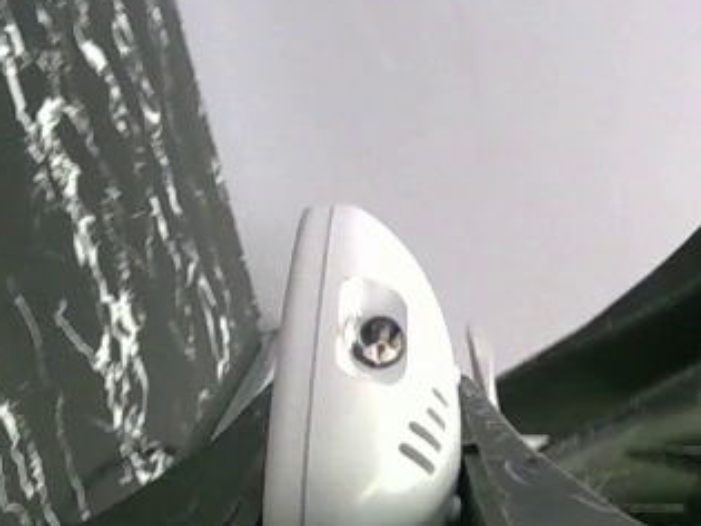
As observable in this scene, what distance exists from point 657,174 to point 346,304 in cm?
69.7

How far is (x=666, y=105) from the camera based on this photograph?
2.339 ft

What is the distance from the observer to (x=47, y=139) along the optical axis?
43.9cm

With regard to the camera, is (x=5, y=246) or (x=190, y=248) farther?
(x=190, y=248)

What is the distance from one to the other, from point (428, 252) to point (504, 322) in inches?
3.72

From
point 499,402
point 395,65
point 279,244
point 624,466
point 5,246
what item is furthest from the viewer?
point 279,244

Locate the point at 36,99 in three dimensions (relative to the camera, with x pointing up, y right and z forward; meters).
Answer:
(0.080, -0.154, 0.434)

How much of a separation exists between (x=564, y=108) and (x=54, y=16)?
421 millimetres

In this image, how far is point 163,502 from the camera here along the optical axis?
88mm

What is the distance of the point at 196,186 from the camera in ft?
2.110

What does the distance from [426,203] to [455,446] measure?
2.216ft

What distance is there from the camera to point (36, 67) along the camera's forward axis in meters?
0.439

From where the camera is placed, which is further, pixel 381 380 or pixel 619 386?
pixel 619 386

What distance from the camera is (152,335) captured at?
0.519 m

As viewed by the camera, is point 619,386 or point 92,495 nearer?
point 619,386

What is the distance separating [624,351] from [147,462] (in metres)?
0.319

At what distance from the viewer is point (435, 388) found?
0.088 m

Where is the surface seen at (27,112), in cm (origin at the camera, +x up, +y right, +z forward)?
(7.2, -15.5, 42.4)

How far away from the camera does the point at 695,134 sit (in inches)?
28.21

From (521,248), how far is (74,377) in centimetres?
44.8

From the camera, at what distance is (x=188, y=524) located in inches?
3.25

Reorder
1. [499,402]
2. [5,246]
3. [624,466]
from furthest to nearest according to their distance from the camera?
[5,246] → [499,402] → [624,466]

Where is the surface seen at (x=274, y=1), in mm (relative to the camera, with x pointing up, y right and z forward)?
(215, -62, 721)
